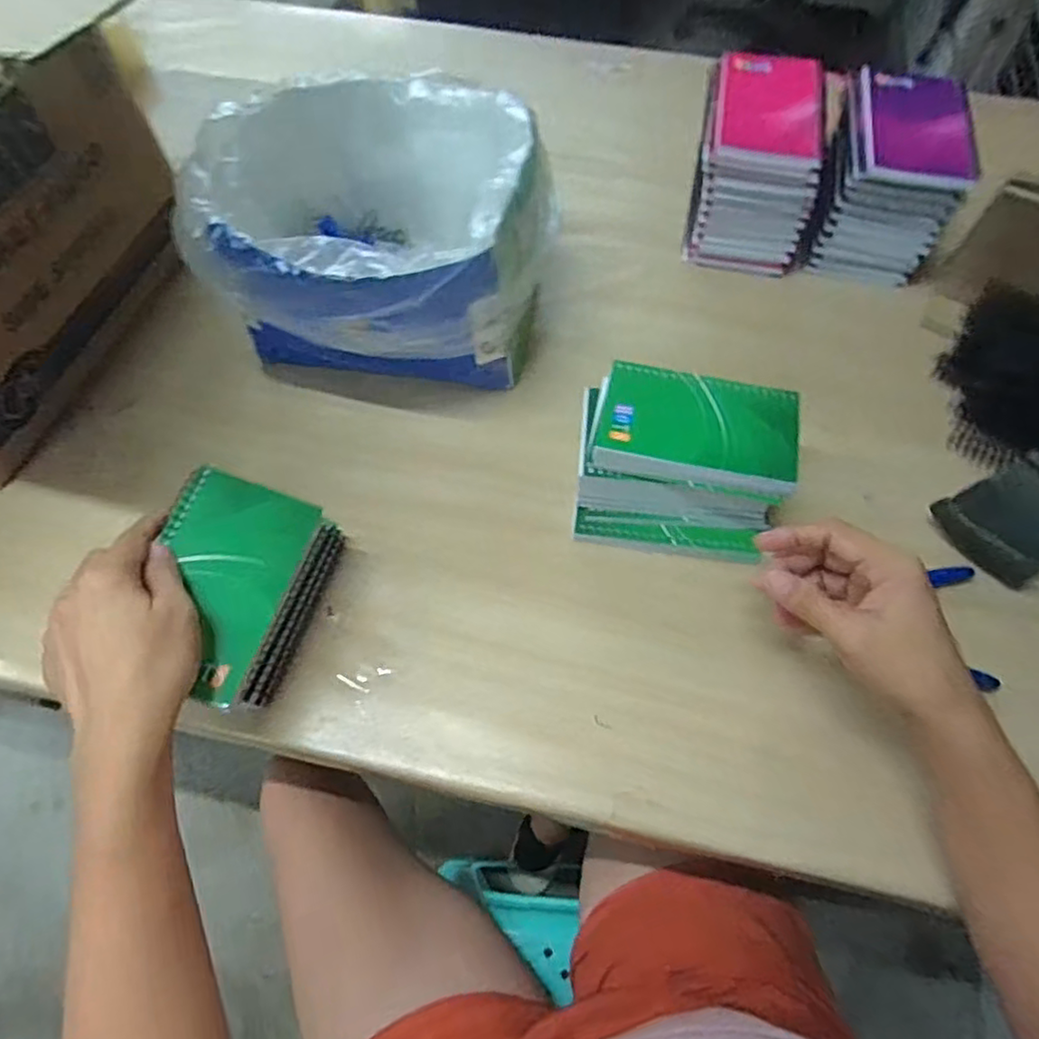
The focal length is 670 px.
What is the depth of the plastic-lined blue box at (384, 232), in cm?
52.1
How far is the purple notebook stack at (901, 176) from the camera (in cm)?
58.5
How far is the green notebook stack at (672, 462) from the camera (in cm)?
47.0
